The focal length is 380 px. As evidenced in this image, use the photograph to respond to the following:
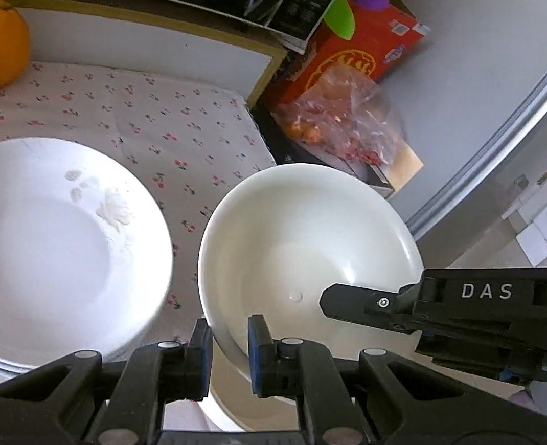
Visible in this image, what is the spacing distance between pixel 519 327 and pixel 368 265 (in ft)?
0.30

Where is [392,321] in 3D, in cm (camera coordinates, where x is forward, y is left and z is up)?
(16.0, -5.4, -4.3)

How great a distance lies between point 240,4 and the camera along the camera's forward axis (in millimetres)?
422

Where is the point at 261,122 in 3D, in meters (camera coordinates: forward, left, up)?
(0.797, 0.023, 0.213)

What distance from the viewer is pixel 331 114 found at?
0.72m

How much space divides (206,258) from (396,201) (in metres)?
0.78

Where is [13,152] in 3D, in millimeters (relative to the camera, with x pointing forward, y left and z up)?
(227, 187, 54)

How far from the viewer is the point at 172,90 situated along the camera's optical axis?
47.6 cm

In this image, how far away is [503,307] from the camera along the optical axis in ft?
0.38

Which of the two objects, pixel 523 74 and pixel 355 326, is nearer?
pixel 355 326

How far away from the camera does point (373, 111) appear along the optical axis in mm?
715

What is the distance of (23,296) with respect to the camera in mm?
197

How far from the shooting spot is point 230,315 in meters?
0.16

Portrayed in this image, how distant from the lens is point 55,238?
23.3cm

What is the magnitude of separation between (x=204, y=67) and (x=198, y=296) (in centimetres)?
37.0

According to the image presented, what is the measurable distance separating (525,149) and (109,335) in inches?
32.51

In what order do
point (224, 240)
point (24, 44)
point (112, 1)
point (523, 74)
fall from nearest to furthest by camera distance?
point (224, 240) < point (24, 44) < point (112, 1) < point (523, 74)

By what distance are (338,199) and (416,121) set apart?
2.345ft

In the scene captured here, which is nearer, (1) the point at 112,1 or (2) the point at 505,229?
(1) the point at 112,1

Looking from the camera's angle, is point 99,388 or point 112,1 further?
point 112,1

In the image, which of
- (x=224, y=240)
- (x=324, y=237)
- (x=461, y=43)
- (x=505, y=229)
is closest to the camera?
(x=224, y=240)

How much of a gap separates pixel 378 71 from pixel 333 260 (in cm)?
71.8

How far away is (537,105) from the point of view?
58.9cm
